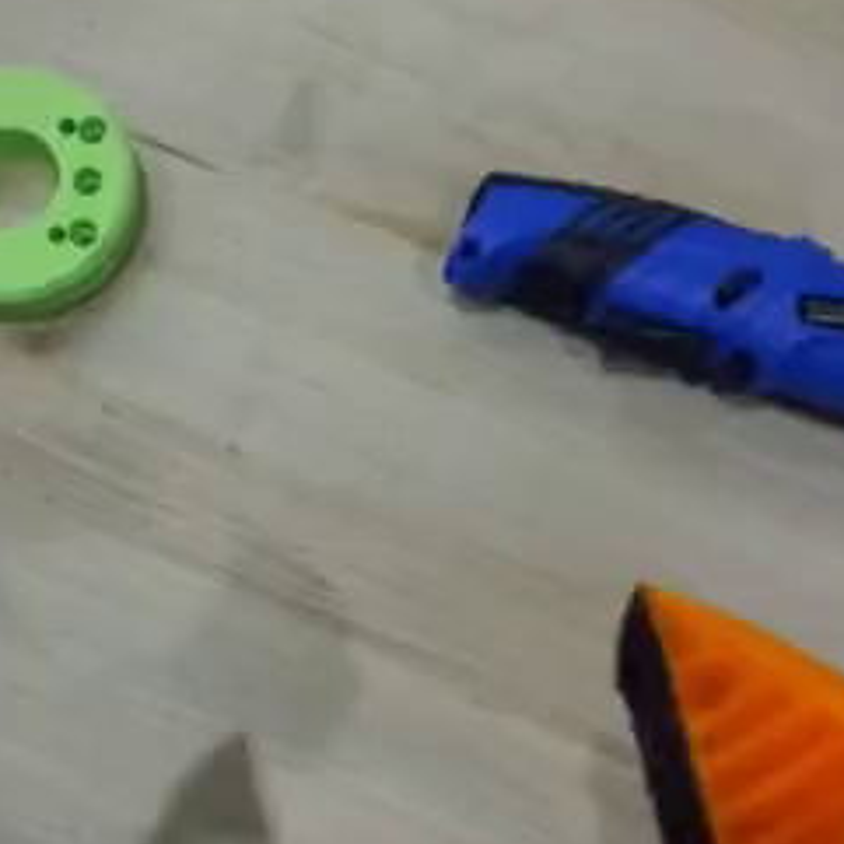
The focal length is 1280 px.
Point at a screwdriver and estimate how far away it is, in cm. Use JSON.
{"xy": [726, 299], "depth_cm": 40.1}
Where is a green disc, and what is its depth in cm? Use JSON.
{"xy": [8, 274], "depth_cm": 42.8}
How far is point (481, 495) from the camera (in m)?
0.428
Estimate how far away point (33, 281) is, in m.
0.427
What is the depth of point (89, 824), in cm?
40.8
